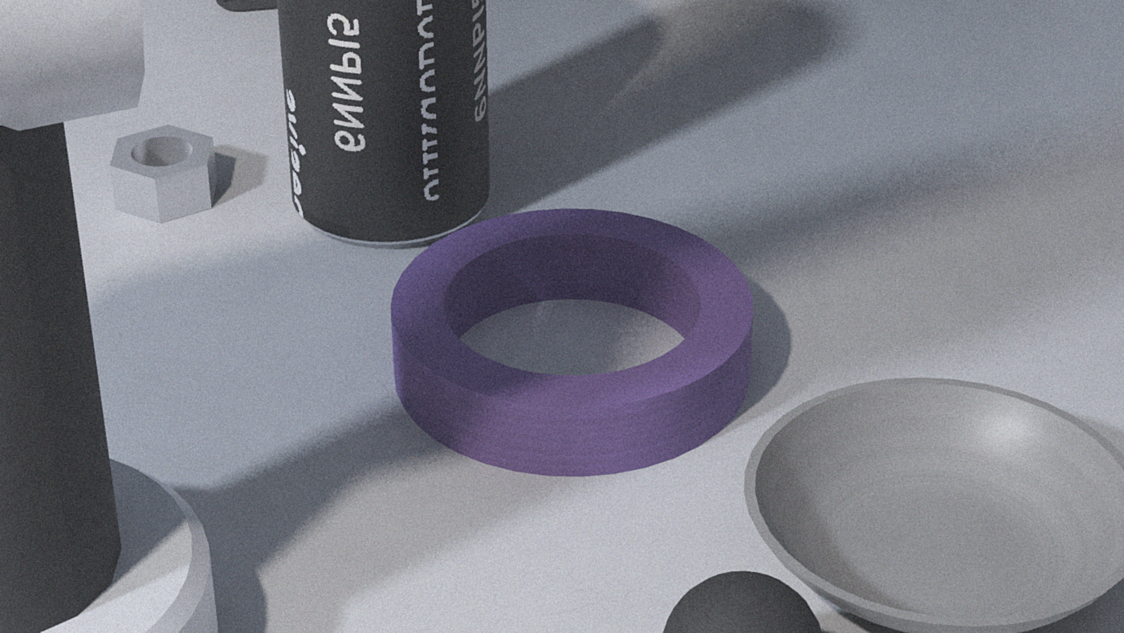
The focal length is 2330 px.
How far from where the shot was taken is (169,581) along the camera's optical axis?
0.564 metres

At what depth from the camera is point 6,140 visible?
1.582ft

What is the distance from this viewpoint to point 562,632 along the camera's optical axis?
1.971ft

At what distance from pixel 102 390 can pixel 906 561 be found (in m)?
0.243

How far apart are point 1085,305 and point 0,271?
36.7 centimetres

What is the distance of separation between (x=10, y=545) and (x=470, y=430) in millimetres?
162

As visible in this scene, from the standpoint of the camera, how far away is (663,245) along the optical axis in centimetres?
71.3

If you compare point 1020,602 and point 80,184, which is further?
point 80,184

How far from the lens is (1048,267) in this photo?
2.451ft

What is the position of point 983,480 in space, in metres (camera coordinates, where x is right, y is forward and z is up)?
(0.117, 0.645, -0.045)

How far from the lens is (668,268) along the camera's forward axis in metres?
0.709

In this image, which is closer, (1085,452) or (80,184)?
(1085,452)

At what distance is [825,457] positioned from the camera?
25.32 inches

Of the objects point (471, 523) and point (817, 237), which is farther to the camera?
point (817, 237)

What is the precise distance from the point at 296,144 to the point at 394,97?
0.044 m

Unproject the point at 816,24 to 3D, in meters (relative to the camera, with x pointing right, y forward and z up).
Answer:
(0.098, 0.892, 0.112)

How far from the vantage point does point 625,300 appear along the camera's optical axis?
727 millimetres

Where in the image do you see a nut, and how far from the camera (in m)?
[164,173], 0.763 m
